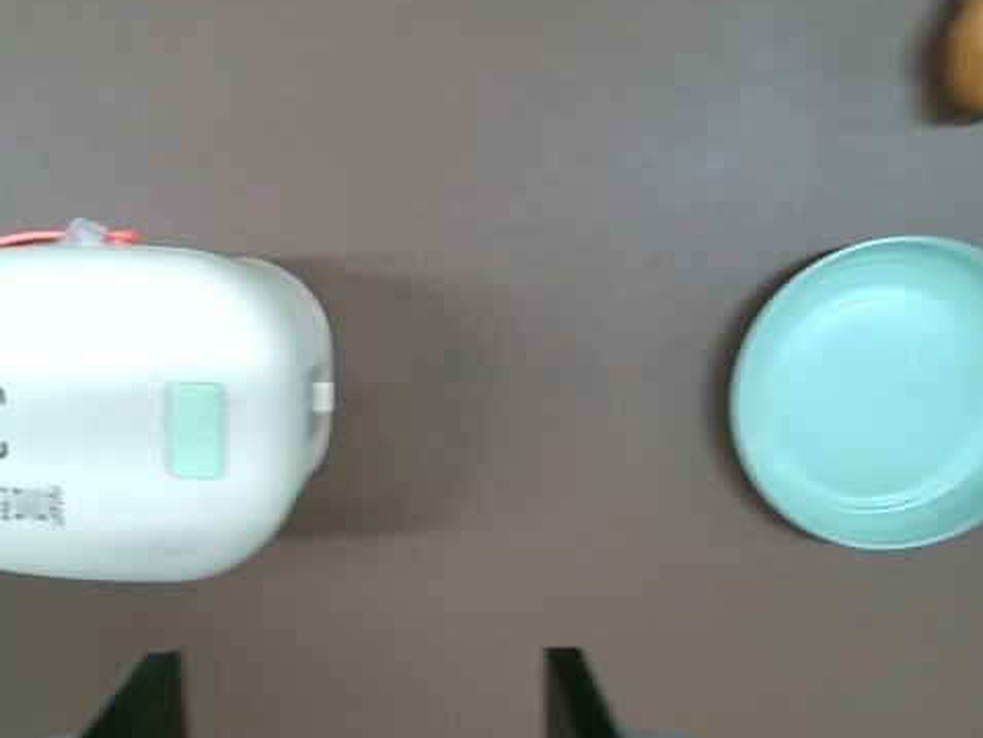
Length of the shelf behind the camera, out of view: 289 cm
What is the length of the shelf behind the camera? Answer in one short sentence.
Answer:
The shelf is 289 cm long.
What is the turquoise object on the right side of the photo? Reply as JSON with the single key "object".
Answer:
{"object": "plate"}
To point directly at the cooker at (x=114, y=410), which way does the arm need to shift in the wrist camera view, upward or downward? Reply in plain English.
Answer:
Needs to go up.
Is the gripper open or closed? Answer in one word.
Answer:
Open
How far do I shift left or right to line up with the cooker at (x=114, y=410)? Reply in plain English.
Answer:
About 13.0cm left, I think.
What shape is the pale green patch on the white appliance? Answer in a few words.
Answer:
A rounded rectangle
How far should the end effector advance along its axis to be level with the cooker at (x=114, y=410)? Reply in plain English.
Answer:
Something like 20.6cm.
